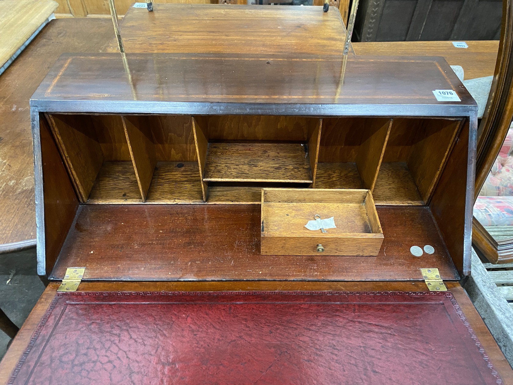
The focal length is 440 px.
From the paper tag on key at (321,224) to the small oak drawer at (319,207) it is 43 millimeters.
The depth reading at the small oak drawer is 809 millimeters.
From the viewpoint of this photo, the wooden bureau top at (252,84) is 738 millimeters away.
